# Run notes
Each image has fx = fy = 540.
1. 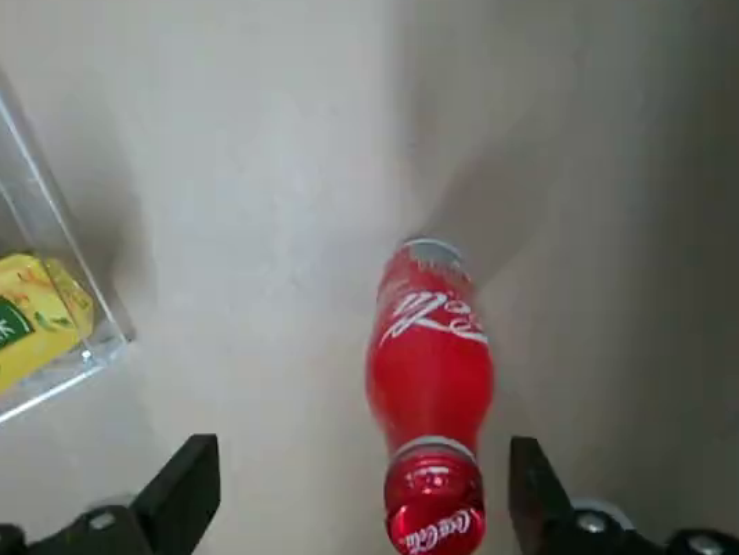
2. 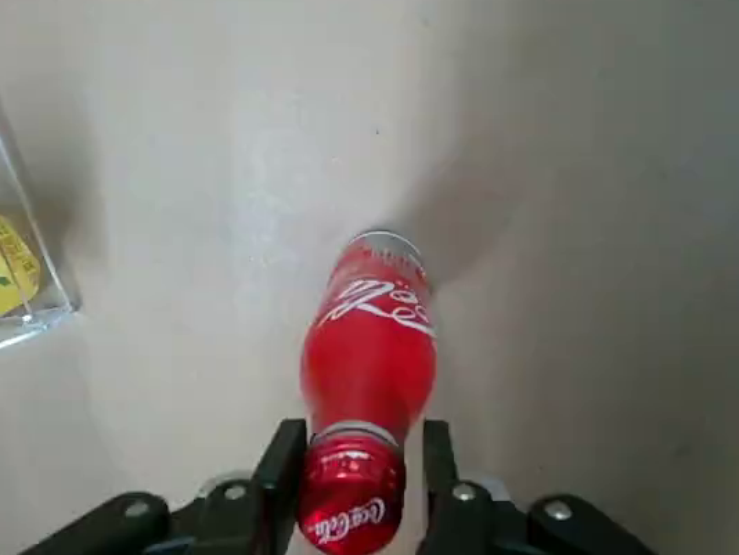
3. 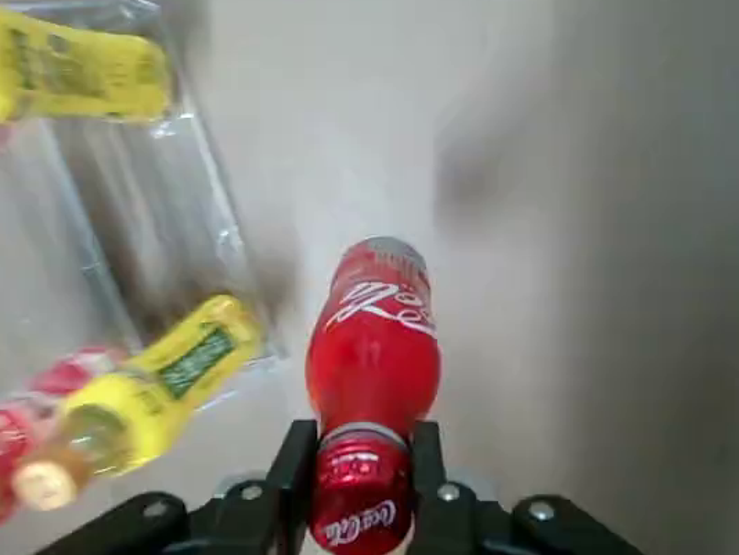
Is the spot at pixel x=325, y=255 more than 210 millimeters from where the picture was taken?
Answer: yes
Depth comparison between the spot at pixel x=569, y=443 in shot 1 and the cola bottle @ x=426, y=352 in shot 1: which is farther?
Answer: That's the spot at pixel x=569, y=443 in shot 1.
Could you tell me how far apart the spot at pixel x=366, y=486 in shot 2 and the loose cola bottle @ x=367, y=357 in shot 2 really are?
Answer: They're about 50 millimeters apart.
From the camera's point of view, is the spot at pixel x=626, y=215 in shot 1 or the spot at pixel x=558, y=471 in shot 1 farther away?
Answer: The spot at pixel x=558, y=471 in shot 1 is more distant.
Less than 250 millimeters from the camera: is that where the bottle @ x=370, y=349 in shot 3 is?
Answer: yes
